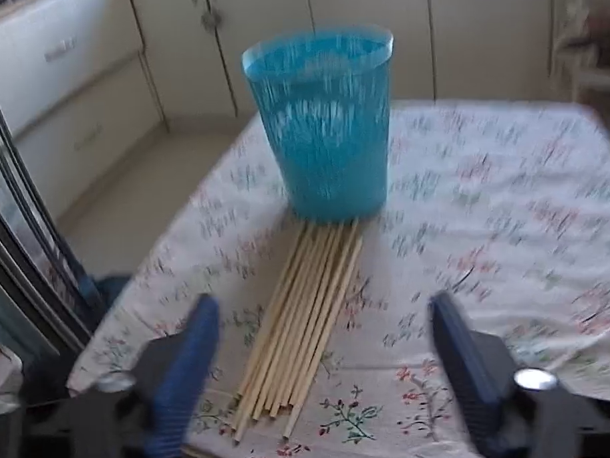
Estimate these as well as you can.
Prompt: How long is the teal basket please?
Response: approximately 18.5cm

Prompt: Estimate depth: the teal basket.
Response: approximately 30.1cm

